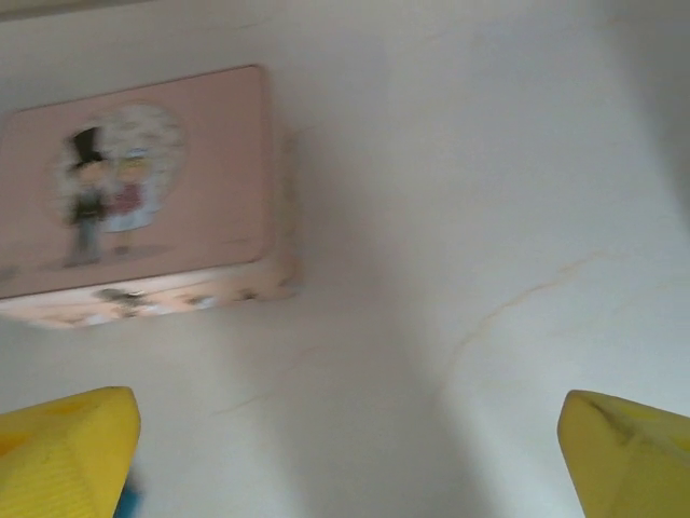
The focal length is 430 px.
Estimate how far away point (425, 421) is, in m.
0.30
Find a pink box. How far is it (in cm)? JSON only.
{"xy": [147, 200], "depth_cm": 30.4}
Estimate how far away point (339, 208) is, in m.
0.38
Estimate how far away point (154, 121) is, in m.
0.33
